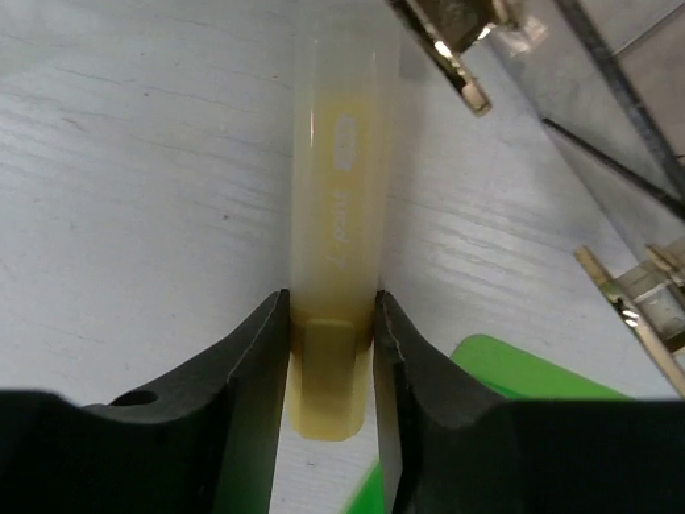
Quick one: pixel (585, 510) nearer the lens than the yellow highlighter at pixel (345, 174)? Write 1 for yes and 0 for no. 1
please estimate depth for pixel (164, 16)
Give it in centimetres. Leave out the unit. 12.1
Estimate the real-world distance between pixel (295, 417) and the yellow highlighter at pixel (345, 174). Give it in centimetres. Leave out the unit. 7.1
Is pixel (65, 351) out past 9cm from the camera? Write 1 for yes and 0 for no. 1
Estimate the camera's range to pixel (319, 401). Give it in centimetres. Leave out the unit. 14.4
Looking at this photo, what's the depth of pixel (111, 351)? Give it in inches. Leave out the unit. 6.4
